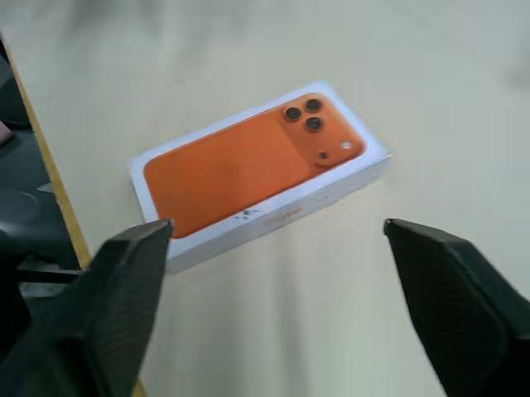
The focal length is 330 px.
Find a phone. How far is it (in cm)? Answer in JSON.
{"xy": [310, 121], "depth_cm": 22.6}
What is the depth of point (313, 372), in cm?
17.8
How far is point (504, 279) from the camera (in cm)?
6.4
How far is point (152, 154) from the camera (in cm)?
22.7
